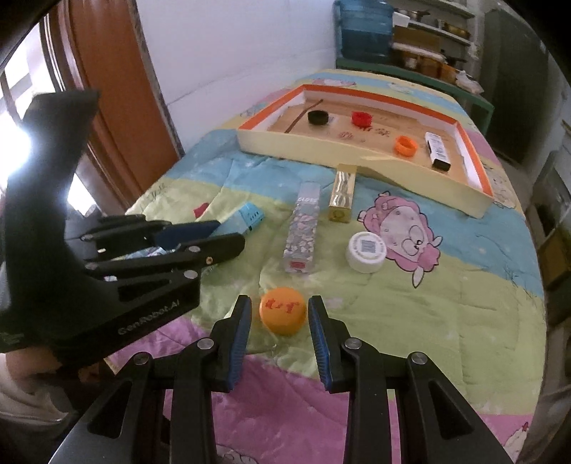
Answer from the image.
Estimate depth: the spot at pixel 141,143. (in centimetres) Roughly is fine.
22 cm.

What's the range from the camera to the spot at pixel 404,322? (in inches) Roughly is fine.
5 in.

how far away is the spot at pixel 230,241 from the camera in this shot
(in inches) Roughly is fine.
6 in.

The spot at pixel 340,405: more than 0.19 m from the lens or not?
No.

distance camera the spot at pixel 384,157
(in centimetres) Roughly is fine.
18 cm.

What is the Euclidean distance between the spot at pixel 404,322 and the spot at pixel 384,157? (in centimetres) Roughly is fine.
14 cm.

